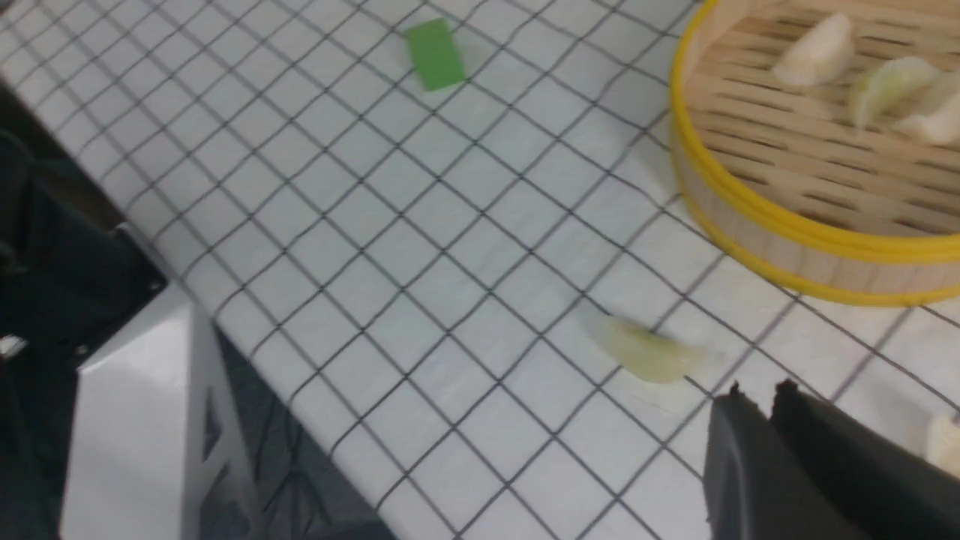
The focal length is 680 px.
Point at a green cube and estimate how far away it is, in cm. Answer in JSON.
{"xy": [435, 53], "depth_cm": 52.1}
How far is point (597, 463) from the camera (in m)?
0.385
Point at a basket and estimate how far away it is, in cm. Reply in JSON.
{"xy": [825, 201], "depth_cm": 39.3}
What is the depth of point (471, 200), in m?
0.488
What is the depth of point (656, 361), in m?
0.385
